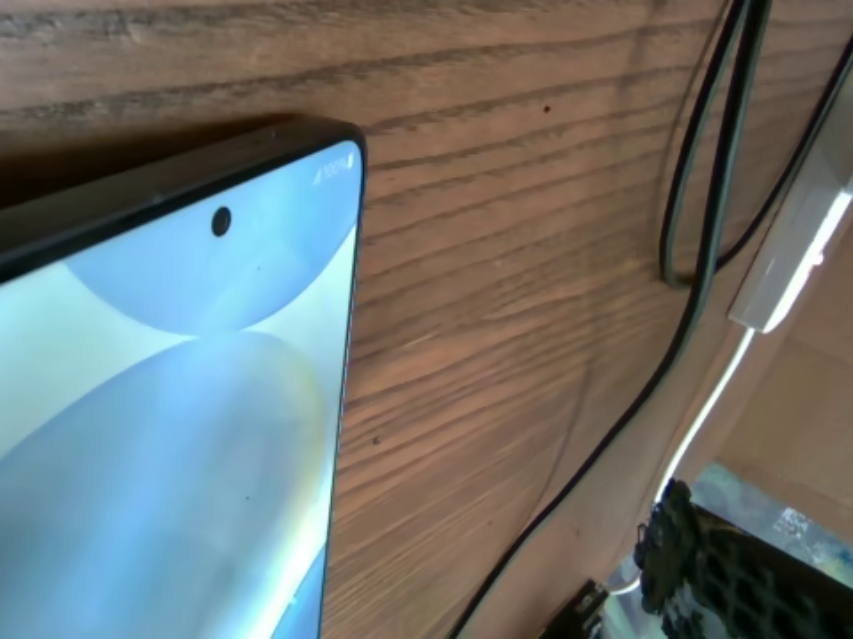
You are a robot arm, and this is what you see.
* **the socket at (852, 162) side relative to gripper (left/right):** Right
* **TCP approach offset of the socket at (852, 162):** 10.0 in
